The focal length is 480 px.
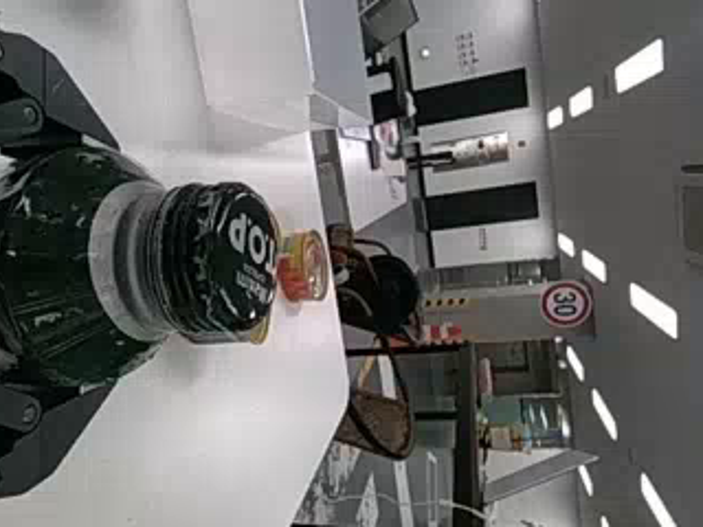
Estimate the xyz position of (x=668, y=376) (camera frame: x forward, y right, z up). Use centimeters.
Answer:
(452.9, 288.3, -103.2)

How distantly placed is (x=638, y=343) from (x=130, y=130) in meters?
5.906

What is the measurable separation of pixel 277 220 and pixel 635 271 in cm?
536.1

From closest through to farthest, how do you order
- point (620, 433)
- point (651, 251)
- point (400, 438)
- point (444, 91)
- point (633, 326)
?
point (400, 438) → point (651, 251) → point (633, 326) → point (620, 433) → point (444, 91)

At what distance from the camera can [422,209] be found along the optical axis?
7.519m

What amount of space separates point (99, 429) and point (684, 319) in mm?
4839

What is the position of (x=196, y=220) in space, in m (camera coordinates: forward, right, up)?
(0.106, -0.035, 0.010)

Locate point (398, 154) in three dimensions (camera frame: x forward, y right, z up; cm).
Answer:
(207.3, 19.9, 47.0)

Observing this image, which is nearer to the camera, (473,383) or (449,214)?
(473,383)

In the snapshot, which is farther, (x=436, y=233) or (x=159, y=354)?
(x=436, y=233)

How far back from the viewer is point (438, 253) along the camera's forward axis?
25.075ft

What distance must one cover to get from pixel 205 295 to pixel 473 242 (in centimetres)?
764.7

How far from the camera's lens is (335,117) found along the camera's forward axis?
49.0 centimetres

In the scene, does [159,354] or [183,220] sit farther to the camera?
[159,354]

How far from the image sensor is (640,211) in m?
4.709

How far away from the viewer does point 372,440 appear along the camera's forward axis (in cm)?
128.7

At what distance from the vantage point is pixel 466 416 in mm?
1430

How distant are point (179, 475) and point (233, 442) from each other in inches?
2.71

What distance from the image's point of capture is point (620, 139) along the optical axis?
4.909 metres

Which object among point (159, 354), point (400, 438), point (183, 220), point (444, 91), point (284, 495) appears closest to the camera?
point (183, 220)

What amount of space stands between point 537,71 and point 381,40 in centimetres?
618.9

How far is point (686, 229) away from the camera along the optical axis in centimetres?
387.0

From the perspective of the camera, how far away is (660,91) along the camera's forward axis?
4041mm
